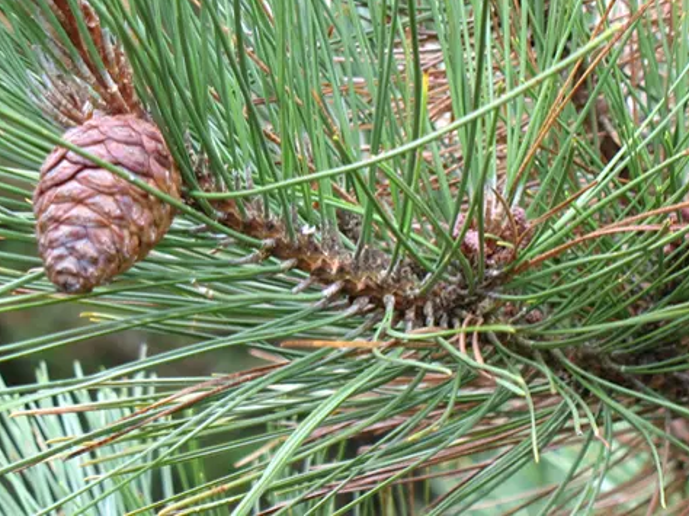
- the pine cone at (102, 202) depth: 52.8 centimetres
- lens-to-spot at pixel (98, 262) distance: 52.5 centimetres
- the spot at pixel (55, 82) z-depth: 57.5 centimetres
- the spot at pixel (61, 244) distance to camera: 52.5 centimetres
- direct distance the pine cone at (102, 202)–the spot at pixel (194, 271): 10.7 centimetres
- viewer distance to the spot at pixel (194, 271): 62.7 centimetres
